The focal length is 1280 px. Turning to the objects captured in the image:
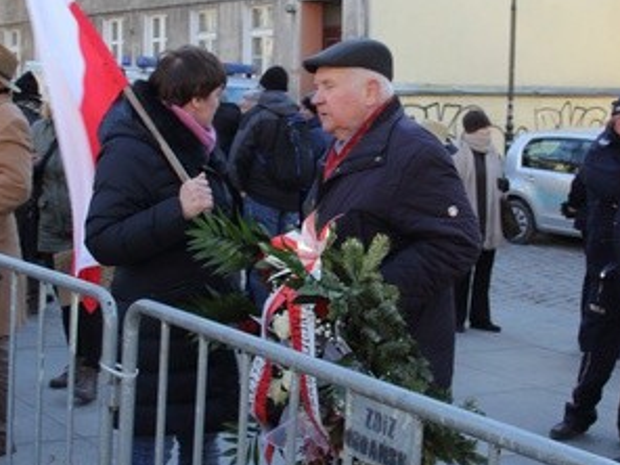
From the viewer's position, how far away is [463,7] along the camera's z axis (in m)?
26.2

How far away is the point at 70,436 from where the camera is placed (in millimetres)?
3717

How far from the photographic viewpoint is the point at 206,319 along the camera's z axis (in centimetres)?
330

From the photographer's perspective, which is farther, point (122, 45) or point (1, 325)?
point (122, 45)

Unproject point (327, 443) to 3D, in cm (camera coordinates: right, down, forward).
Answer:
(4, 50, 306)

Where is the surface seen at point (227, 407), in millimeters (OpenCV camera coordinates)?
(-245, 518, 3794)

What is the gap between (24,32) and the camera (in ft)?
119

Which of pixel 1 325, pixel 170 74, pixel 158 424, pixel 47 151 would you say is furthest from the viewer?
pixel 47 151

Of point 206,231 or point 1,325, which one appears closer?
point 206,231

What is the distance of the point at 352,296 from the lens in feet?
10.5

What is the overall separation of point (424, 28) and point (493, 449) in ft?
78.0

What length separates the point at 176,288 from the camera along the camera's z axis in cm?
414

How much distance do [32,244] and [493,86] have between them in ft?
61.8

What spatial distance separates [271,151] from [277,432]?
16.7ft

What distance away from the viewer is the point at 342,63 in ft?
12.2

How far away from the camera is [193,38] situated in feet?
95.4

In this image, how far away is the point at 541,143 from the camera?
694 inches

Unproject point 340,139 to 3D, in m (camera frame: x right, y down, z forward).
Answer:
(0.09, -0.28, 3.85)

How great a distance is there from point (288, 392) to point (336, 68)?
107 cm

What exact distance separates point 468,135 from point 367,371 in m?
7.25

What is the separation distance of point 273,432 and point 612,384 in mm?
5637

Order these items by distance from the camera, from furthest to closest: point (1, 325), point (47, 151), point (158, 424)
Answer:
point (47, 151) > point (1, 325) > point (158, 424)

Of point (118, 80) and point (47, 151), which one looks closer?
point (118, 80)
